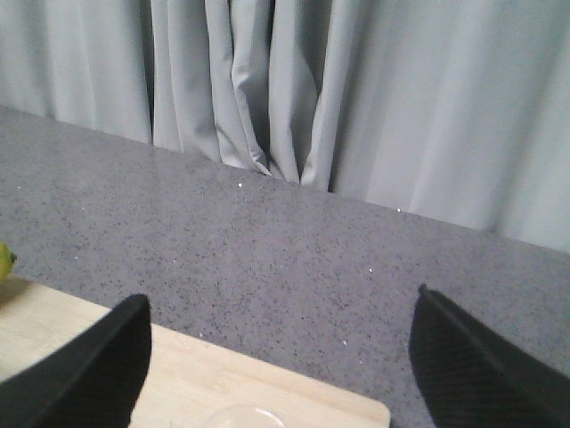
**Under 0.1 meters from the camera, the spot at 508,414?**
Yes

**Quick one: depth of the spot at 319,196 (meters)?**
Approx. 0.587 meters

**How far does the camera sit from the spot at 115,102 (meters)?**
Approx. 0.667 meters

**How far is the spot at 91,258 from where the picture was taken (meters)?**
Approx. 0.428 meters

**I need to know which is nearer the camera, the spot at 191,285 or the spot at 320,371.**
The spot at 320,371

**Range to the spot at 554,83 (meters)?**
Approx. 0.483 meters

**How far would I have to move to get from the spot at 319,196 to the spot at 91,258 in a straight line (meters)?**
Approx. 0.289 meters

